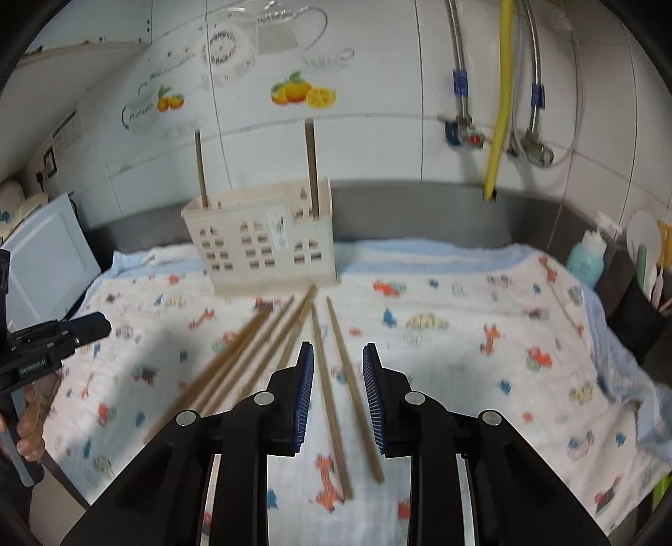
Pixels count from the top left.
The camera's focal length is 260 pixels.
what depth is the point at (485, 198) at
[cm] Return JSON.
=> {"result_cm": 36.7}
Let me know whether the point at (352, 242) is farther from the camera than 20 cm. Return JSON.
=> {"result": true}
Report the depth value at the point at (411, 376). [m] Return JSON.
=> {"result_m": 0.248}
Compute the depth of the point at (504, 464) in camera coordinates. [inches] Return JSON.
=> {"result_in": 1.7}
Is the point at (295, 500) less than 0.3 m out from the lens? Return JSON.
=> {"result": true}
